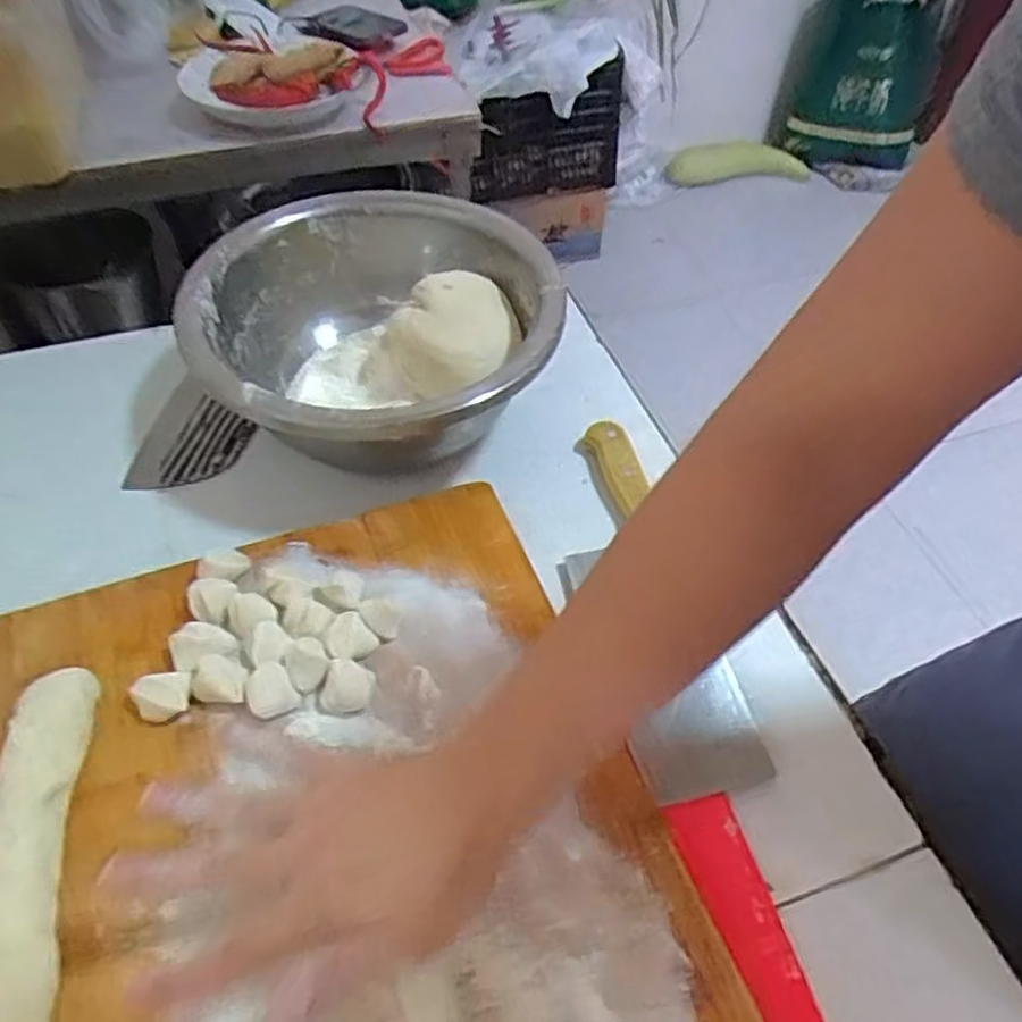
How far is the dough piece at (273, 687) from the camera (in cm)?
44.4
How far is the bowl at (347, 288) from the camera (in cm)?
61.3
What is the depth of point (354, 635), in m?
0.46
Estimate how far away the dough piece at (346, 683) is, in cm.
45.3
